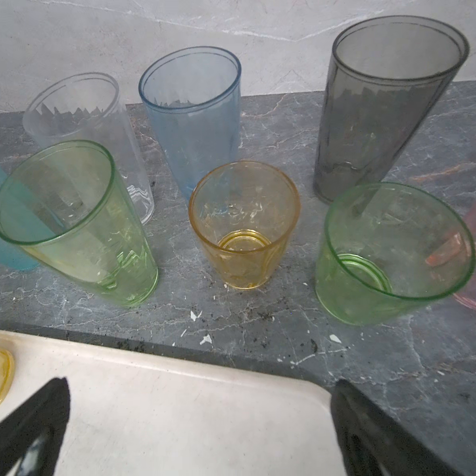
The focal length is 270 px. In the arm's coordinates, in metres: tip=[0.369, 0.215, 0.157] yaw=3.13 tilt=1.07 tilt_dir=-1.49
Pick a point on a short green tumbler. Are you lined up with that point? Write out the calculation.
Short green tumbler: pixel (64, 184)
Where the gripper would land if lowered straight down: (231, 414)
Offset right in the picture: about -0.115 m
Offset up in the picture: about 0.136 m
Picture right, in the arm's axes = (cos(yaw), sin(yaw)) = (cos(3.13), sin(3.13)) = (-1.000, 0.012)
Picture up, in the arm's axes = (-sin(yaw), cos(yaw)) = (-0.012, -1.000)
Move = offset right * picture right + offset up * picture up = -0.115 * (-1.000, 0.012) + 0.136 * (-0.012, -1.000) = (0.113, -0.137) m
Goal = tip + move = (0.369, 0.215) + (0.113, -0.137) = (0.482, 0.078) m
Distance to move = sqrt(0.113^2 + (-0.137)^2) = 0.178 m
Lined up (within 0.02 m)? 0.178 >= 0.02, so no
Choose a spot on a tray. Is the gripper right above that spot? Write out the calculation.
Tray: pixel (167, 415)
Where the gripper would land if lowered straight down: (231, 414)
Offset right in the picture: about -0.052 m
Offset up in the picture: about -0.001 m
Picture right, in the arm's axes = (cos(yaw), sin(yaw)) = (cos(3.13), sin(3.13)) = (-1.000, 0.012)
Picture up, in the arm's axes = (-sin(yaw), cos(yaw)) = (-0.012, -1.000)
Move = offset right * picture right + offset up * picture up = -0.052 * (-1.000, 0.012) + (-0.001) * (-0.012, -1.000) = (0.052, 0.000) m
Goal = tip + move = (0.369, 0.215) + (0.052, 0.000) = (0.421, 0.215) m
Distance to move = sqrt(0.052^2 + 0.000^2) = 0.052 m
Lined up (within 0.02 m)? 0.052 >= 0.02, so no
